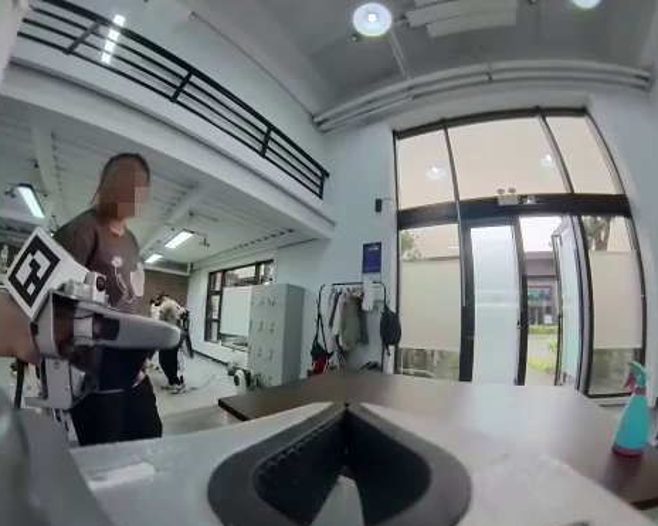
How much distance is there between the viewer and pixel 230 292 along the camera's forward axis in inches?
206.33

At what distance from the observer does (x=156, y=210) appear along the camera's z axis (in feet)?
9.797

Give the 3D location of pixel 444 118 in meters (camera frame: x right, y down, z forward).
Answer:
(1.861, -2.522, 3.089)

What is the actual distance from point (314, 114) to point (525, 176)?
3652 mm

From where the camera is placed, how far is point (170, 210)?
300.5 cm

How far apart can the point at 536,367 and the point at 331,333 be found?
2777 millimetres

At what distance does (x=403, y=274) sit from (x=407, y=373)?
4.650 ft

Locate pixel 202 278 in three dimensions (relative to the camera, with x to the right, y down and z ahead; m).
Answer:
(-3.720, 0.363, 5.905)

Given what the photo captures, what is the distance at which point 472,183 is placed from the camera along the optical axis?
264.4 cm

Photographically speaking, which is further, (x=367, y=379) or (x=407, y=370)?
(x=407, y=370)

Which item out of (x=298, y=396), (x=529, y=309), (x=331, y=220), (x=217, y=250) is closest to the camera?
(x=298, y=396)

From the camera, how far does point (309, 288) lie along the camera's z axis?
346.6cm

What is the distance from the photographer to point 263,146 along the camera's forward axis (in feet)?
8.793

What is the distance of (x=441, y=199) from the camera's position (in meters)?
2.870

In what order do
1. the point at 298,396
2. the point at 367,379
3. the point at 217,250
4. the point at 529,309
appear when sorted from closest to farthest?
the point at 298,396, the point at 367,379, the point at 529,309, the point at 217,250

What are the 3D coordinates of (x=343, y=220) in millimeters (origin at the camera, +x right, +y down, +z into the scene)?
(227, -670, 3386)

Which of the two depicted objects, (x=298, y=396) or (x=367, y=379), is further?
(x=367, y=379)

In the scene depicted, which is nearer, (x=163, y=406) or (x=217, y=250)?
(x=163, y=406)

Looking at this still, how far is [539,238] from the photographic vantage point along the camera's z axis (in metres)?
2.115

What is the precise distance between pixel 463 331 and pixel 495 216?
1565 millimetres

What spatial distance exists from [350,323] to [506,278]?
2.040 m

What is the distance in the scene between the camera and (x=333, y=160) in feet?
12.550

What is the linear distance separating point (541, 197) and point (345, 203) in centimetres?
278.8
